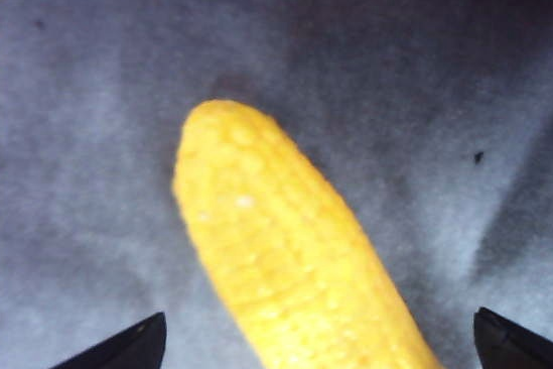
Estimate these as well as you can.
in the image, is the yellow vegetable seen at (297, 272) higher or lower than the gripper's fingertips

higher

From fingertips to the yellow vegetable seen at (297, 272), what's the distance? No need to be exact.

0.04 metres

